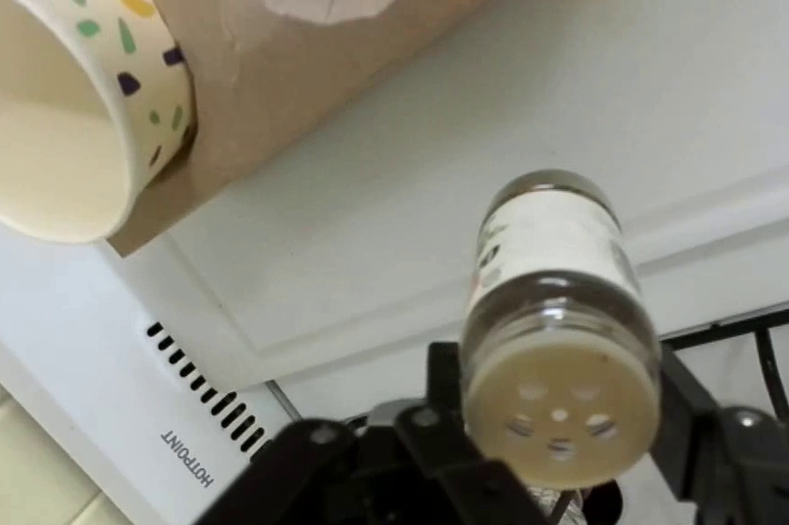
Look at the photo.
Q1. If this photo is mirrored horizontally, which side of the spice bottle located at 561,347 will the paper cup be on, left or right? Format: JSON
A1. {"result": "right"}

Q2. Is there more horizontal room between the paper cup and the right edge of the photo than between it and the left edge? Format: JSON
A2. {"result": "yes"}

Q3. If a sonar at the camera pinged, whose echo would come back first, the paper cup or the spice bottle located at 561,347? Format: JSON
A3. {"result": "the spice bottle"}

